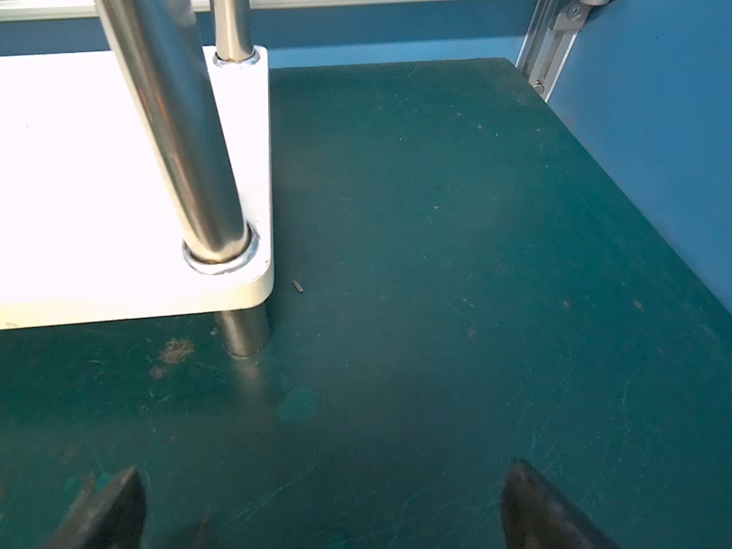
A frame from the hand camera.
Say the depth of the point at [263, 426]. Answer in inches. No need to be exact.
7 inches
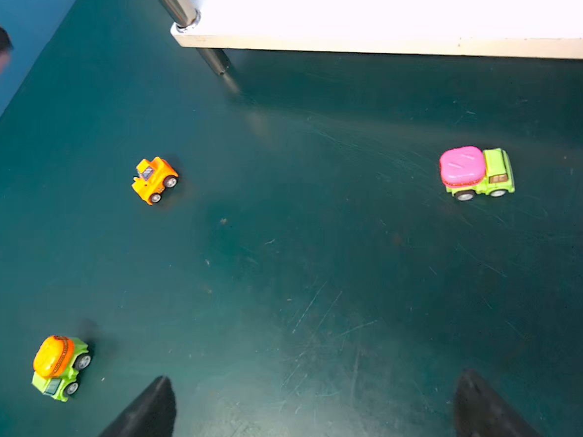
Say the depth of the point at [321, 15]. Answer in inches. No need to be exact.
11 inches
